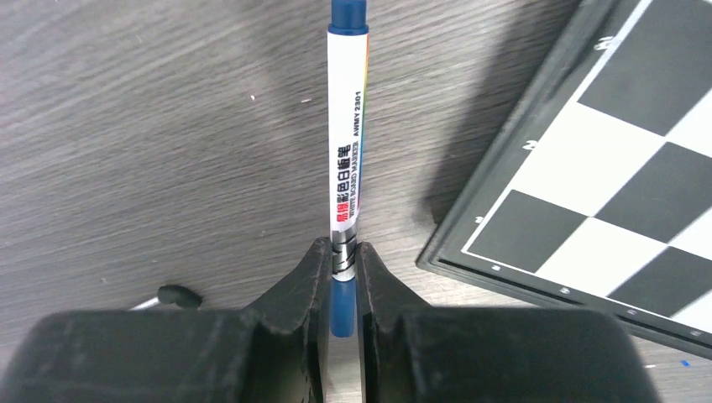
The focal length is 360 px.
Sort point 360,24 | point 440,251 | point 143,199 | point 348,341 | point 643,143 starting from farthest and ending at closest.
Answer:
point 348,341 → point 143,199 → point 440,251 → point 643,143 → point 360,24

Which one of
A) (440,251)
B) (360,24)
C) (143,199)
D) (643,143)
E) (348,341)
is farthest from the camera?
(348,341)

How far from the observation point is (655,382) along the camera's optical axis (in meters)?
0.233

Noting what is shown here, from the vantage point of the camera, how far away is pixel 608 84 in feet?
0.367

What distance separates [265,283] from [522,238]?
0.454 ft

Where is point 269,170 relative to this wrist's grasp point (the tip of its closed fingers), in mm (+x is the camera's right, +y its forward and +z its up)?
(-35, 16, 34)

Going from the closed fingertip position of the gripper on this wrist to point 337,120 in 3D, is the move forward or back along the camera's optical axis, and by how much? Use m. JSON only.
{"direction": "back", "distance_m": 0.052}

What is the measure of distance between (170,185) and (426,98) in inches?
4.99

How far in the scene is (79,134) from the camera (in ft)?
0.538

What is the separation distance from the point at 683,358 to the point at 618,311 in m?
0.095

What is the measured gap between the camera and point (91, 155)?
0.170m

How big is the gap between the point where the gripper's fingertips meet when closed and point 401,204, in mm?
37

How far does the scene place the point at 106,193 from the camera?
18.2 cm

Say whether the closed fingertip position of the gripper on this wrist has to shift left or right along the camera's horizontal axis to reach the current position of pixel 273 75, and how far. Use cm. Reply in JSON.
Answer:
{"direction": "left", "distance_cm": 2.7}

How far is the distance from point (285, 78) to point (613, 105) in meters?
0.114

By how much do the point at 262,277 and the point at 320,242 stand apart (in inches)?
3.06

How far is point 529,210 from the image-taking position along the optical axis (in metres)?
0.141

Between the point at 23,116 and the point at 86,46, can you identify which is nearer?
the point at 86,46

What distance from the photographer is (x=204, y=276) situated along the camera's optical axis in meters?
0.211

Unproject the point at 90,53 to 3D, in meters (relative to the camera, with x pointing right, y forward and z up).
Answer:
(-0.103, 0.142, 0.060)

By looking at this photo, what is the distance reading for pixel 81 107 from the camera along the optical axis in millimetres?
156

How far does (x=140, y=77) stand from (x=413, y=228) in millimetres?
135

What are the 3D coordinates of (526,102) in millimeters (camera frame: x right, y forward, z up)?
(57, 118, 34)

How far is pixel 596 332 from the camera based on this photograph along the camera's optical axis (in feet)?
0.109

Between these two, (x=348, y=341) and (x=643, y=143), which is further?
(x=348, y=341)

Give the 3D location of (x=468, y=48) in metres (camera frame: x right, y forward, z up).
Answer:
(0.041, 0.128, 0.056)

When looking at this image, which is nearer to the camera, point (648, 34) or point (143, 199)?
point (648, 34)
